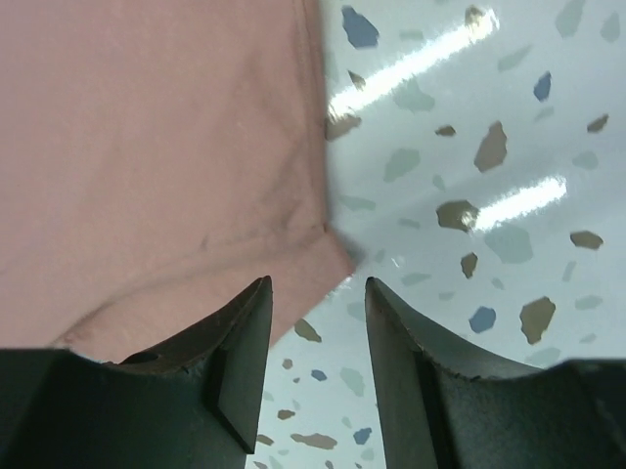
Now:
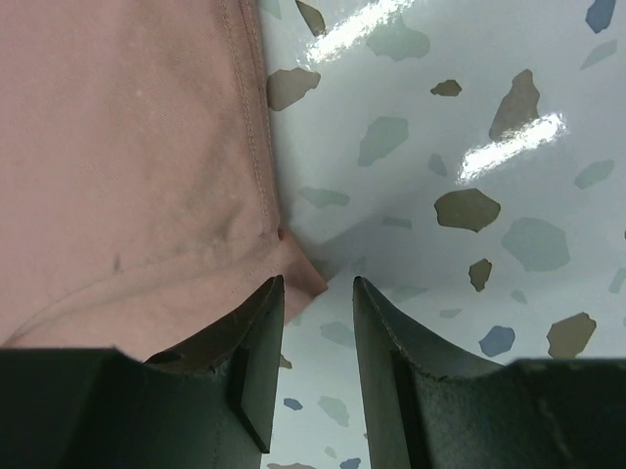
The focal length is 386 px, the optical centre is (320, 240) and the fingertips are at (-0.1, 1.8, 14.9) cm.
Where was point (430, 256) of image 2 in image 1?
[433, 249]
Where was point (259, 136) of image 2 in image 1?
[317, 157]
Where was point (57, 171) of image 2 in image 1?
[165, 176]
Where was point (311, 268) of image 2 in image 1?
[345, 255]
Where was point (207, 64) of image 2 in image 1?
[288, 108]
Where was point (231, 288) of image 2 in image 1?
[282, 270]
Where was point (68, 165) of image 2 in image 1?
[175, 172]
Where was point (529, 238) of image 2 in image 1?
[504, 238]
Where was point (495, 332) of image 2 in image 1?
[481, 312]
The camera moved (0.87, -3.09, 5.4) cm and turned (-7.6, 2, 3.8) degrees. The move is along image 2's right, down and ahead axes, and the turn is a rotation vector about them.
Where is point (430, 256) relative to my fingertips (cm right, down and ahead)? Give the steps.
Same point in image 1: (433, 249)
Lens distortion: small
Without the rotation = (433, 249) rotated by (7.6, -2, -3.8) degrees = (418, 191)
Parallax in y = 191 - 256 = -65 px
Pixels from centre = 191 - 240 = -49 px
Depth = (focal length * move down - pixels from centre * move ahead) / parallax = (386 * (-3.09) - (-49) * 5.4) / (-65) = (-1192.74 - (-264.6)) / (-65) = -928.14 / (-65) = 14.3 cm
Right of the camera = (x - centre x) * depth / focal length = (430 - 320) * 14.3 / 386 = 4.1 cm
Down from the camera = (y - centre y) * depth / focal length = (256 - 240) * 14.3 / 386 = 0.6 cm
From the fingertips = (right, down, depth) - fingertips = (4.1, 0.6, 14.3) - (-0.1, 1.8, 14.9) = (4.2, -1.2, -0.6) cm
Would closing now pinch that exact spot? maybe
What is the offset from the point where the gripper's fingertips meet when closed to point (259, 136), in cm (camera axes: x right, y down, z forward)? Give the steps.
Same point in image 1: (317, 157)
Lens distortion: small
Without the rotation = (317, 157) rotated by (7.6, -2, -3.8) degrees = (296, 102)
Parallax in x = 296 - 259 = 37 px
Pixels from centre = 296 - 320 = -24 px
Depth = (focal length * move right - pixels from centre * move ahead) / parallax = (386 * 0.87 - (-24) * 5.4) / 37 = (335.82 - (-129.6)) / 37 = 465.42 / 37 = 12.6 cm
Right of the camera = (x - centre x) * depth / focal length = (259 - 320) * 12.6 / 386 = -2.0 cm
Down from the camera = (y - centre y) * depth / focal length = (136 - 240) * 12.6 / 386 = -3.4 cm
From the fingertips = (right, down, depth) - fingertips = (-2.0, -3.4, 12.6) - (-0.1, 1.8, 14.9) = (-1.9, -5.2, -2.3) cm
Would closing now pinch that exact spot? no
